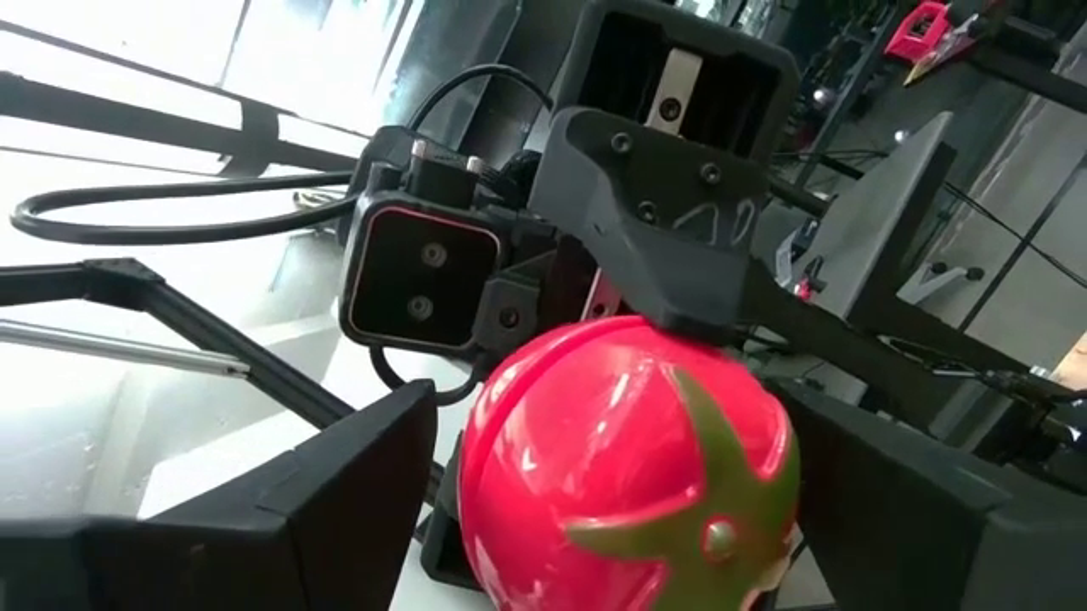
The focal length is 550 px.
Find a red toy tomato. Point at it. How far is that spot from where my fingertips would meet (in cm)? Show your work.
Where the fingertips would meet: at (607, 400), depth: about 10.9 cm
Red toy tomato: at (632, 455), depth: about 7.1 cm
Forward = object depth - fingertip depth = 7.1 - 10.9 = -3.8 cm
Right of the fingertips: about 0.0 cm
Down from the fingertips: about 0.1 cm
Total distance = sqrt(forward^2 + right^2 + down^2) = sqrt((-3.8)^2 + 0.0^2 + 0.1^2) = 3.8 cm
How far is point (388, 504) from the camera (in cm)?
8.3
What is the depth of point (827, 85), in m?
3.462
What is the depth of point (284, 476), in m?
0.067
